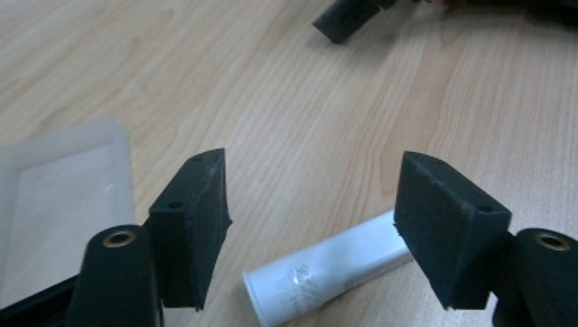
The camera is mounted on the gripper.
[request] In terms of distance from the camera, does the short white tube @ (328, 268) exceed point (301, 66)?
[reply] nope
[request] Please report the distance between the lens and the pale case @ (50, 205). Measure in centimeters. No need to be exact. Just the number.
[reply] 19
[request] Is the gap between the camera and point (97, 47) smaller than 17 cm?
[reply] nope
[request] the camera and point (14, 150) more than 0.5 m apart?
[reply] nope
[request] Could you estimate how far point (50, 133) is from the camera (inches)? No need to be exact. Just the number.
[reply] 9
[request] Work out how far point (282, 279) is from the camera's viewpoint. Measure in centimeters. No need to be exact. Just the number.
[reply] 13
